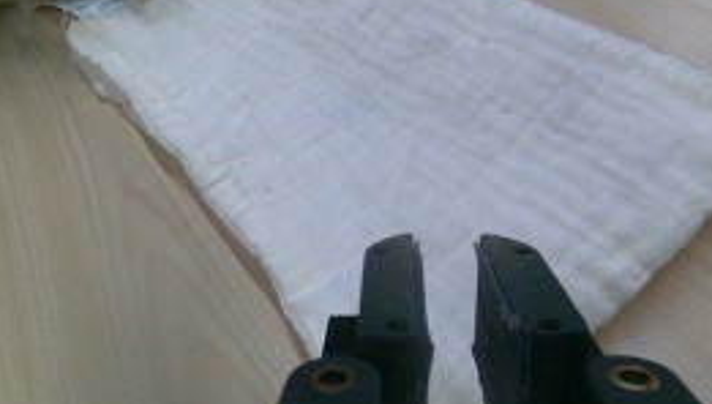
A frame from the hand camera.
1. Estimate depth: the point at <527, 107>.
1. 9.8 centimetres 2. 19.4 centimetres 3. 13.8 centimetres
2
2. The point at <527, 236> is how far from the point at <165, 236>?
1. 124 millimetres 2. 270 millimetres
1
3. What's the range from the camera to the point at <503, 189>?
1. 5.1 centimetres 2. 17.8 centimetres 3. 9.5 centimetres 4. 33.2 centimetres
2
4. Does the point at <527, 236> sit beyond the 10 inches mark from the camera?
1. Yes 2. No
2
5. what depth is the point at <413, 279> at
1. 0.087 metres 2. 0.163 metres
1
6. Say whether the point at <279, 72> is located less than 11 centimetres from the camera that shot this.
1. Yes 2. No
2
